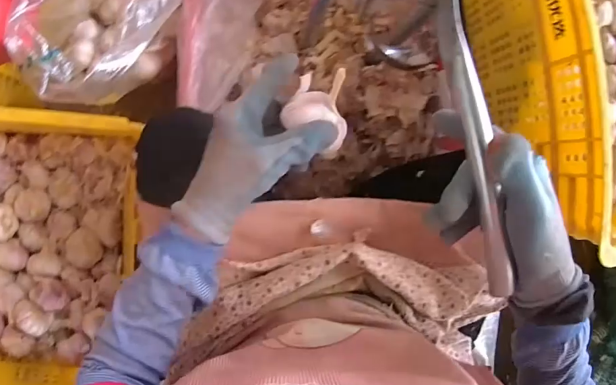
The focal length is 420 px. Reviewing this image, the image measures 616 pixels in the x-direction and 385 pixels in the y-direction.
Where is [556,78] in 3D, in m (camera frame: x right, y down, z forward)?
(0.301, -0.121, 0.415)

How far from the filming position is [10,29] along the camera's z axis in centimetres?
34.2

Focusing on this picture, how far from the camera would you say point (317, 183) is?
0.712 m

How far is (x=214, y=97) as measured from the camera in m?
0.617

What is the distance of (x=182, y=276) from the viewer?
33.1 cm

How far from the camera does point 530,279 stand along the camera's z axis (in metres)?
0.293

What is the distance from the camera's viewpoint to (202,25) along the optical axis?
55.5cm

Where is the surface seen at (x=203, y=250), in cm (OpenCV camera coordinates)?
(-9.0, 5.2, 35.4)

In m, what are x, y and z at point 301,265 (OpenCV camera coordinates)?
(-0.006, 0.077, 0.436)

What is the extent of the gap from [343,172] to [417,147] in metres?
0.137

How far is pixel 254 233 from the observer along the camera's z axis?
17.94 inches

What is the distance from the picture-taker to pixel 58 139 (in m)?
0.541

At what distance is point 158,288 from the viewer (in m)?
0.335
